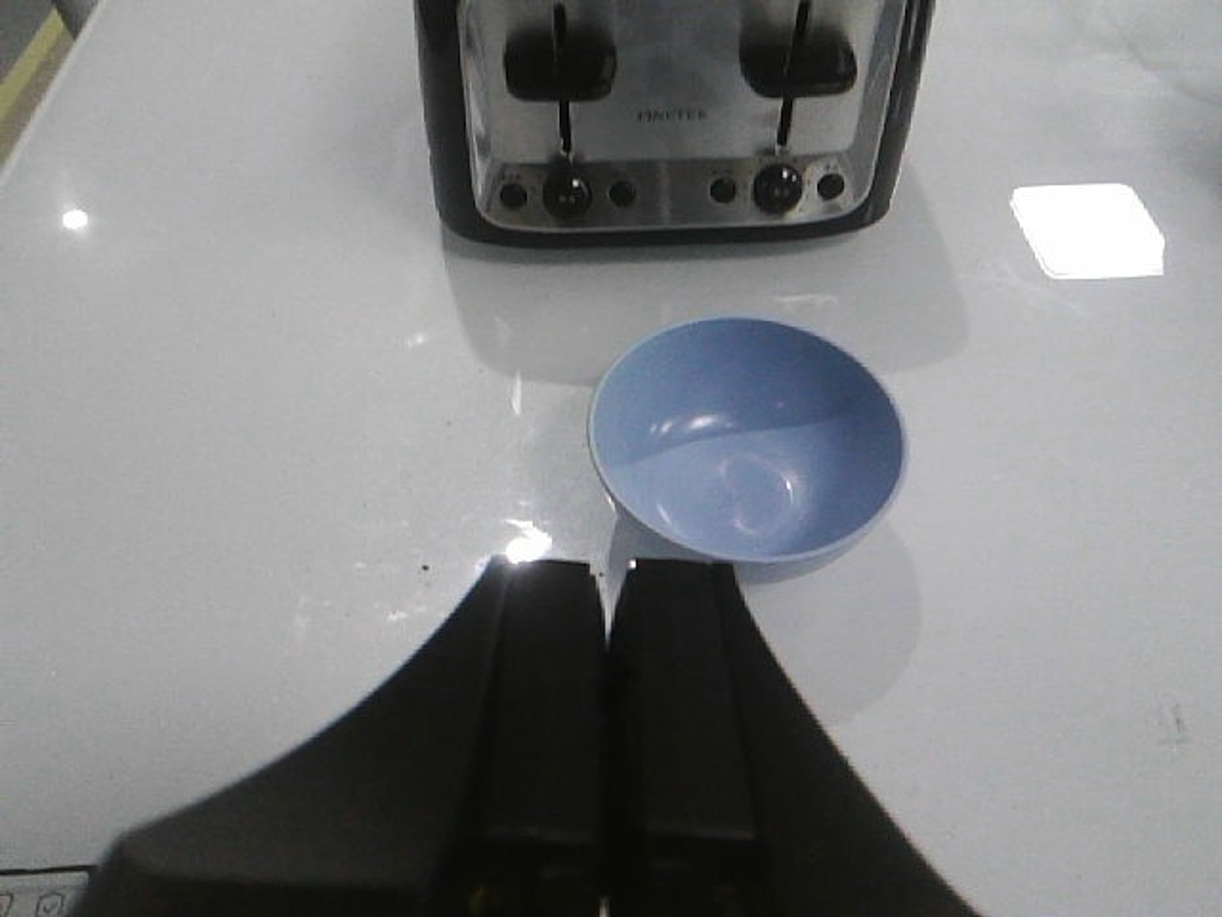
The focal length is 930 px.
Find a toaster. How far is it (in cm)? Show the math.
Position in the image: (587, 123)
Endpoints: (426, 123), (907, 123)
Size in the image = 907 - 426 = 481 px
Physical size ≈ 24.9 cm
Depth = focal length * physical size / size in the image = 930 * 24.9 / 481 = 48.1 cm
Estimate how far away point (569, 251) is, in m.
0.548
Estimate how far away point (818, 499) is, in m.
0.425
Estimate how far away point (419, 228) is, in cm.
56.1
